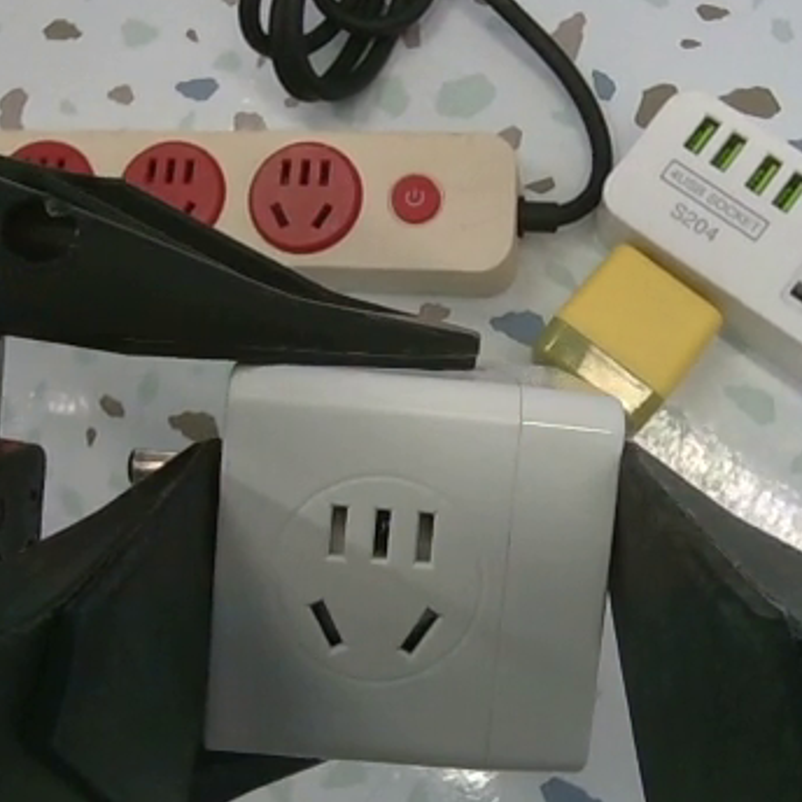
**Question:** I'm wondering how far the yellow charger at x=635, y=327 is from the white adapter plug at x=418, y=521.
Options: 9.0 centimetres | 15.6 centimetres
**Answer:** 15.6 centimetres

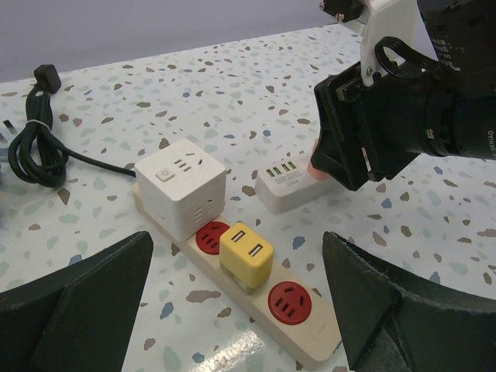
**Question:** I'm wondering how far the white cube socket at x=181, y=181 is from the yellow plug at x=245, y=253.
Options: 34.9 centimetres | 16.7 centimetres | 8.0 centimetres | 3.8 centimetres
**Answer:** 8.0 centimetres

